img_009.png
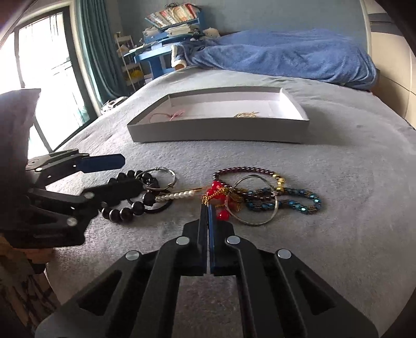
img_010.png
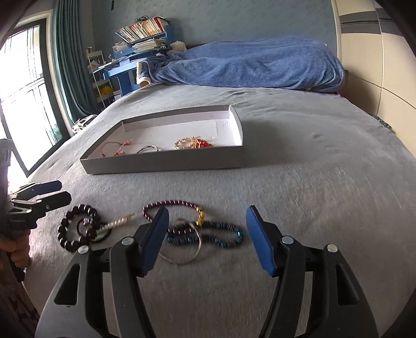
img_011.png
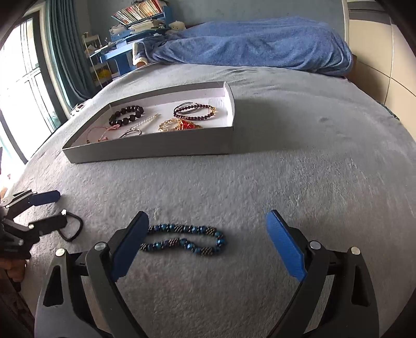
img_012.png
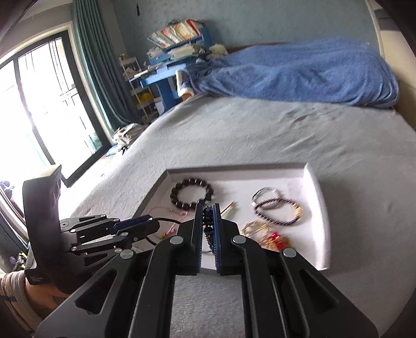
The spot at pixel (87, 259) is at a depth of 10.2 centimetres.
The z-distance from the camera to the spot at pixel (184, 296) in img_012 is 16.0 centimetres.
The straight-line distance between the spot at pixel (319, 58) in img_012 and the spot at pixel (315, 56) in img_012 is 4.1 centimetres.
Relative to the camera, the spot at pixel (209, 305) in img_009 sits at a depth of 8.0 centimetres.
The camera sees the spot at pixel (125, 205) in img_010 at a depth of 18.9 centimetres.
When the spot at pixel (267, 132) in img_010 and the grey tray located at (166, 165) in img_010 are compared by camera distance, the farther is the spot at pixel (267, 132) in img_010.
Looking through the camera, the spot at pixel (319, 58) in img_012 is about 55.0 centimetres away.
